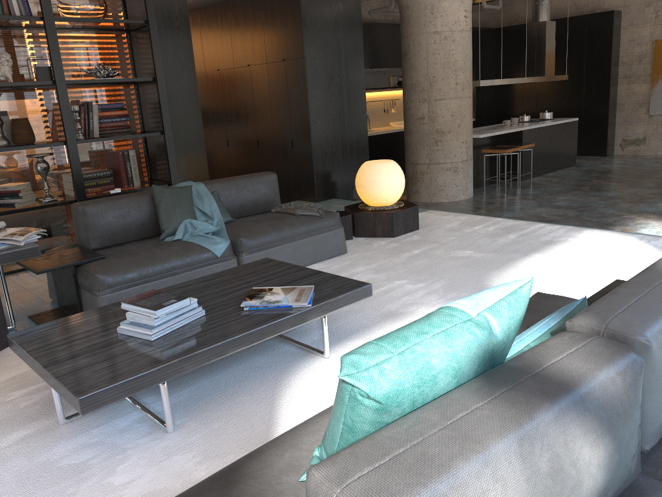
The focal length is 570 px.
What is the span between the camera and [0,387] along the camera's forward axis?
2.81 m

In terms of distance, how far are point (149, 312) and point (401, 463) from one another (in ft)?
5.89

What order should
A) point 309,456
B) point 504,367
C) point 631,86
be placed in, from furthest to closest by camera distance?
1. point 631,86
2. point 309,456
3. point 504,367

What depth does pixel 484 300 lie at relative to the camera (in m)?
1.28

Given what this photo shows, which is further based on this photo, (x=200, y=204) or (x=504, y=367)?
(x=200, y=204)

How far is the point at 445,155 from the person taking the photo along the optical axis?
8763 mm

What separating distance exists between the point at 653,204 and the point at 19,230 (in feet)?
24.9

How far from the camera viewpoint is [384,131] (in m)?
11.7

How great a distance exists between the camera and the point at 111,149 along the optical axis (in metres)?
5.87

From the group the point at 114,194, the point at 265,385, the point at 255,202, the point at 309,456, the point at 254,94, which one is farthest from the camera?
the point at 254,94

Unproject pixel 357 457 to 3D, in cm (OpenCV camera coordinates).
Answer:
(4, 35, 96)

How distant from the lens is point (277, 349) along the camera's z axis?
298 cm

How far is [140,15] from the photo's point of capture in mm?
5572

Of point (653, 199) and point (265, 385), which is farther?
point (653, 199)

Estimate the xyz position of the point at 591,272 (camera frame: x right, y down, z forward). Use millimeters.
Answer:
(1739, 162, 3823)

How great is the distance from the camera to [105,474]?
2.06m

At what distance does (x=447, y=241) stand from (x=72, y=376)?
11.0ft

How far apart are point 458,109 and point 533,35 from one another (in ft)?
11.6

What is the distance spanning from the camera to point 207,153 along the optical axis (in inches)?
343

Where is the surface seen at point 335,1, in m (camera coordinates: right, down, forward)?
(0.05, -2.96, 6.89)

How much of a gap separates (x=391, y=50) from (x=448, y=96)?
3.41 meters

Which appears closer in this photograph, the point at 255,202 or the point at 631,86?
the point at 255,202

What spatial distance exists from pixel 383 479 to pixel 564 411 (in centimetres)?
41
